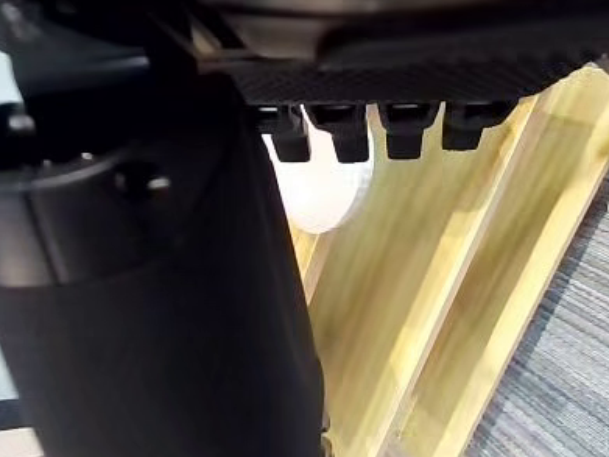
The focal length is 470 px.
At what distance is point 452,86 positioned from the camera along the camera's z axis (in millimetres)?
66

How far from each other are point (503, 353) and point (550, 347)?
9.5 cm

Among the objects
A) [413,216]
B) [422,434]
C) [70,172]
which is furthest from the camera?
[422,434]

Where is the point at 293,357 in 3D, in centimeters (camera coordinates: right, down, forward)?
(-0.1, 1.7, 6.3)

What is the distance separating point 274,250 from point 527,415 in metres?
0.70

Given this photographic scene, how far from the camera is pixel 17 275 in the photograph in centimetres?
4.4

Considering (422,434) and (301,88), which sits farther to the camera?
(422,434)

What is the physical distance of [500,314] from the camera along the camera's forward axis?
0.57 m

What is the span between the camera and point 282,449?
0.06 m

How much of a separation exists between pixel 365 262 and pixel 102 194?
1.554 feet

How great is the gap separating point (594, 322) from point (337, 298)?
33.9 centimetres

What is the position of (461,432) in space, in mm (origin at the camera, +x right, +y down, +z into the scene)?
(206, 267, 602)

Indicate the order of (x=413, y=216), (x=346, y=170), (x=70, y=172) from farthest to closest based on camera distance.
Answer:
(x=413, y=216) → (x=346, y=170) → (x=70, y=172)

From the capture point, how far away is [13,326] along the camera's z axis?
0.154ft

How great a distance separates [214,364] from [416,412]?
65.2cm

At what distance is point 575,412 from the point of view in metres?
0.58

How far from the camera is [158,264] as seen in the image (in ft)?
0.15

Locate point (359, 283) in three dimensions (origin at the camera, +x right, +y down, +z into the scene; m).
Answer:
(0.061, 0.060, 0.513)

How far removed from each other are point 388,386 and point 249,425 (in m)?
0.45

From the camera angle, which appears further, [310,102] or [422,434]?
[422,434]

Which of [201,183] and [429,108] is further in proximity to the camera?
[429,108]

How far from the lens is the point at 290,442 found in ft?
0.21

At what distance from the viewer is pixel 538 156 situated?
530mm
